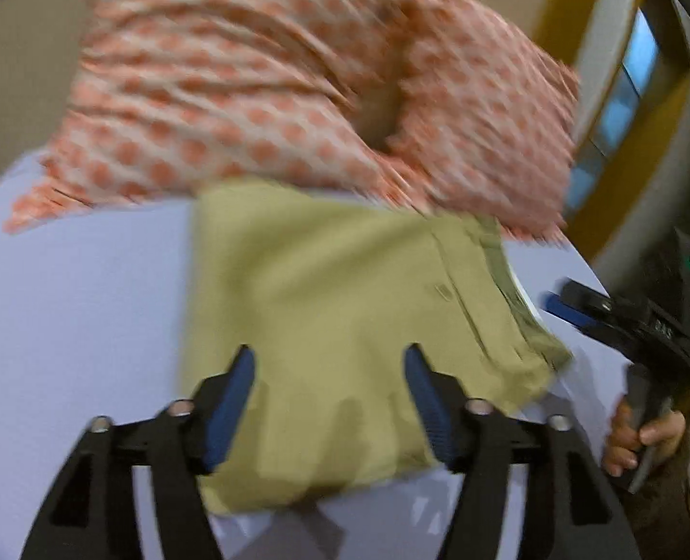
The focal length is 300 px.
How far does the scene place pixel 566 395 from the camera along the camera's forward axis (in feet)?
0.79

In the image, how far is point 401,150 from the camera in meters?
0.41

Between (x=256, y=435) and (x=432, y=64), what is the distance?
48.9 centimetres

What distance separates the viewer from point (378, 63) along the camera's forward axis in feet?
1.14

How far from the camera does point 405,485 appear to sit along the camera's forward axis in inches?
5.80

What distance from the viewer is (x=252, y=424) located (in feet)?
0.48

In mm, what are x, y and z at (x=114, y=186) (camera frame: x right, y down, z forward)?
(-220, -91, 209)

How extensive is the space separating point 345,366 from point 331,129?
0.26m

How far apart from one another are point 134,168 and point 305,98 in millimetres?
207

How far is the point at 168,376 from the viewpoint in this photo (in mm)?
148

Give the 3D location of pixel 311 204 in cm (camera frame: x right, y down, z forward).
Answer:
(-2.8, -6.5, 24.5)

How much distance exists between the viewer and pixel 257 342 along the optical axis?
16.9 cm

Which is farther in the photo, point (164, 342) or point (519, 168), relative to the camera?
point (519, 168)

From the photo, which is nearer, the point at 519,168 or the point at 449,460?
the point at 449,460

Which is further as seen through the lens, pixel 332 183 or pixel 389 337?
pixel 332 183

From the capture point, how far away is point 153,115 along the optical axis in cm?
20.8

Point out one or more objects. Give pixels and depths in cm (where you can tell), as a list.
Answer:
- olive-khaki pants (332, 310): 20.7 cm
- bed (58, 300)

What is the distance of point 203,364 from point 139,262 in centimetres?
11.6
